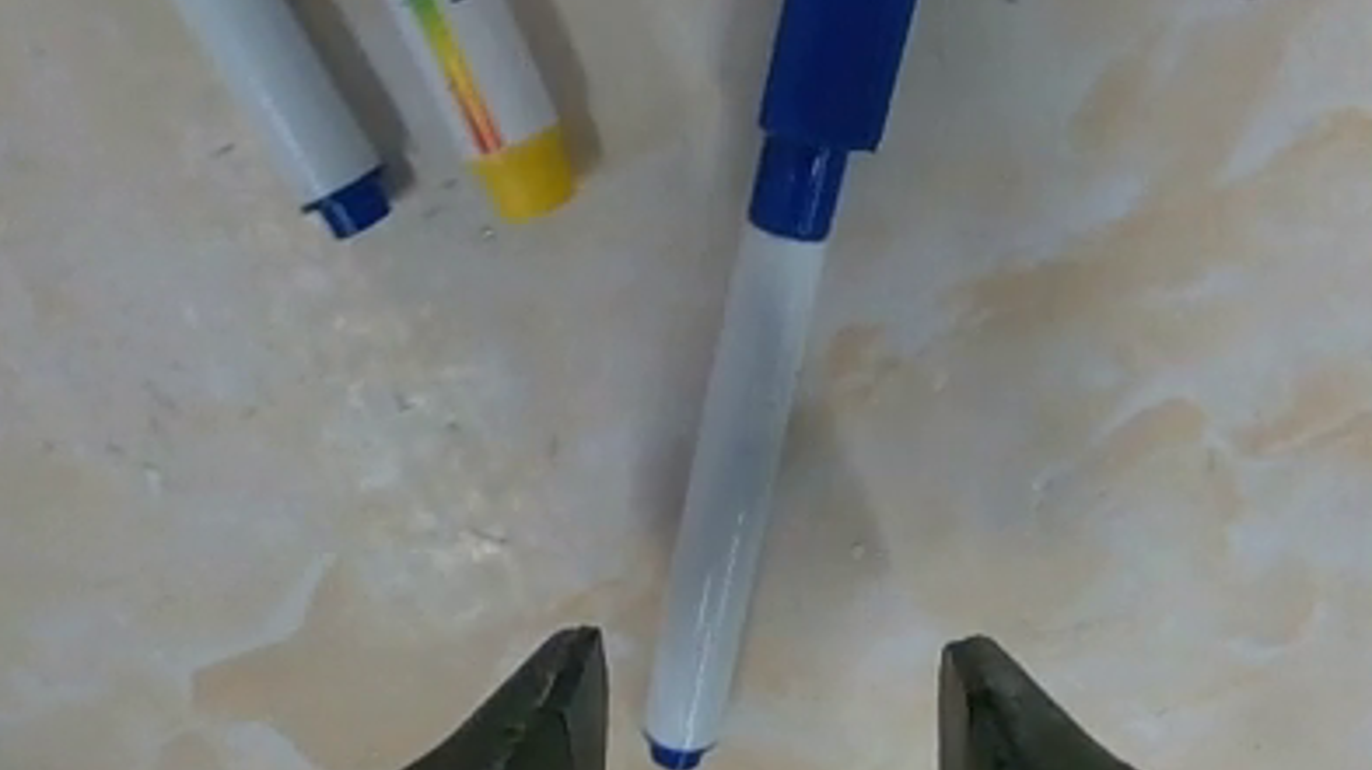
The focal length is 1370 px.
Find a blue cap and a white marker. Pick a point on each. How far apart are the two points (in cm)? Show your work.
Blue cap: pixel (845, 8), depth ≈ 12.6 cm
White marker: pixel (747, 446), depth ≈ 15.7 cm
Gap across the image ≈ 4.0 cm
Depth gap = 15.7 − 12.6 = 3.1 cm
Distance = √(gap across the image² + depth gap²) = √(4.0² + 3.1²) = 5.1 cm
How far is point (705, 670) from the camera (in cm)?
16.8
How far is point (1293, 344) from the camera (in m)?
0.152
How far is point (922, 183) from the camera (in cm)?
14.5
